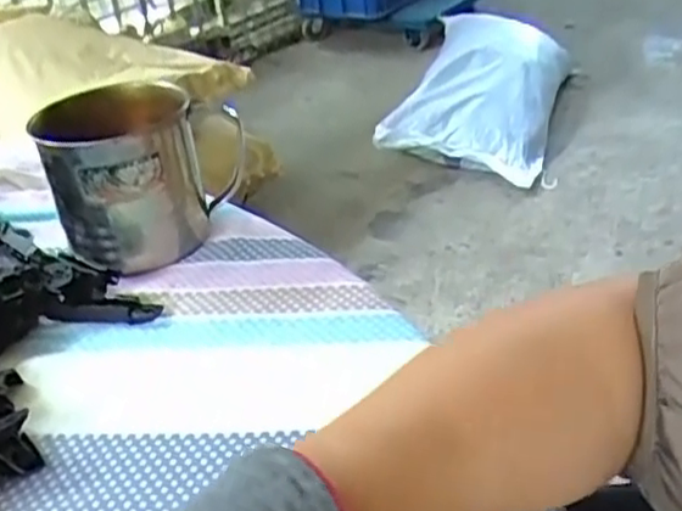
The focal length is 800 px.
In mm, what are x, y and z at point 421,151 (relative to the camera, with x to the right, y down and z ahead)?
(241, -310, 2403)

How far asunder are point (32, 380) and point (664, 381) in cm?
29.3

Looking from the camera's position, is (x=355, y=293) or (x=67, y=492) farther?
(x=355, y=293)

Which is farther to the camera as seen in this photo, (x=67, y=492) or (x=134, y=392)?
(x=134, y=392)

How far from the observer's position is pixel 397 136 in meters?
2.33

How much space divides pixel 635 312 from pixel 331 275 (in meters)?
0.18

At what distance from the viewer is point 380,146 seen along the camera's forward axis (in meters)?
2.42

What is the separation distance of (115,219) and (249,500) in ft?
0.94

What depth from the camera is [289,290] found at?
44.4 cm

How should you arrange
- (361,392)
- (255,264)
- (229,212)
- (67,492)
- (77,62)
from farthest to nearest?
(77,62), (229,212), (255,264), (361,392), (67,492)

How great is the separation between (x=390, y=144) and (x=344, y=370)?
2.00m

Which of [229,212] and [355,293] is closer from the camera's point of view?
[355,293]

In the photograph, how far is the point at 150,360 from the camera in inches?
16.27

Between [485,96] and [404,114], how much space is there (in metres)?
0.34

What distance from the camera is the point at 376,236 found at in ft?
6.44

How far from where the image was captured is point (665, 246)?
1927 millimetres

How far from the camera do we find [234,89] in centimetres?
204.6

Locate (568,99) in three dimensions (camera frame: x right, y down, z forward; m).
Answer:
(0.754, -0.520, 2.694)

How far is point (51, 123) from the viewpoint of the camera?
0.47 metres

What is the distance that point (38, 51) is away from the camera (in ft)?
6.19

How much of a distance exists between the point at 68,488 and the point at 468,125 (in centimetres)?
201.1

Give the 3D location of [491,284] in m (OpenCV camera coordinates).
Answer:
(0.336, 0.064, 1.810)

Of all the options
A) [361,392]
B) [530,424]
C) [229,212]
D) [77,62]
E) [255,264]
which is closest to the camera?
[530,424]
